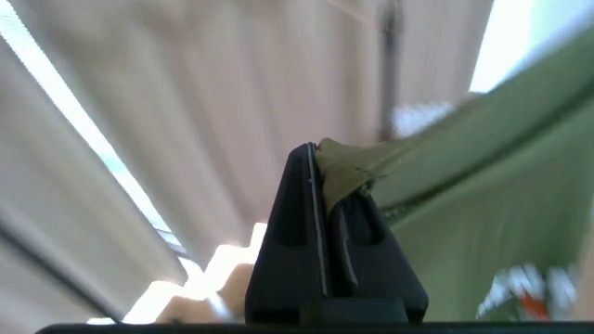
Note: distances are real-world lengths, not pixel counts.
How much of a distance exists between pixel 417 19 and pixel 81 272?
4.268 feet

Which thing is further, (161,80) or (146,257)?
(146,257)

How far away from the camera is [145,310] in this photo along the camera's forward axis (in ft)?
3.556

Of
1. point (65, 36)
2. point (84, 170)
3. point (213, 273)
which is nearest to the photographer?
point (65, 36)

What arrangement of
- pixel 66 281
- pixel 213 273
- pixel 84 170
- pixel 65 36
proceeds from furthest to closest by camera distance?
pixel 213 273 → pixel 66 281 → pixel 84 170 → pixel 65 36

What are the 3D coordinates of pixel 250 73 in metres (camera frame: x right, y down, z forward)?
(-0.118, -0.251, 0.805)

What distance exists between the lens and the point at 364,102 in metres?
1.070

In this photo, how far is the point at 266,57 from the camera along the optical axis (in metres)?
0.816

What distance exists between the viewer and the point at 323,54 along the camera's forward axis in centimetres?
88.3

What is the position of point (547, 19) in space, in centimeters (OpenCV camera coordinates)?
(86.1, -51.0, 102.9)

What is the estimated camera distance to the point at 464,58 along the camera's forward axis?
1241 millimetres

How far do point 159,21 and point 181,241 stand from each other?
672 mm

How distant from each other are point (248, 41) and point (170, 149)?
0.357 m

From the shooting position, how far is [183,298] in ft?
3.627

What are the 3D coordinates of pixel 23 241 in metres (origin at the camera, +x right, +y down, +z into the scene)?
(-0.686, 0.186, 0.763)

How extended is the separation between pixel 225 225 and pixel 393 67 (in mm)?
813

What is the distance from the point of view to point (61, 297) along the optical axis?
0.940 metres

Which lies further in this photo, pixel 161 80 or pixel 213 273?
pixel 213 273

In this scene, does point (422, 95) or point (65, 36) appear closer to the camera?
point (65, 36)

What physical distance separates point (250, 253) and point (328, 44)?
0.811 meters

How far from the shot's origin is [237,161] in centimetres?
97.4

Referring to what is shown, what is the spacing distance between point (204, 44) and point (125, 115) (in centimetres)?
25.3

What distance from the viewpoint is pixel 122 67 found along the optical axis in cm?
66.8
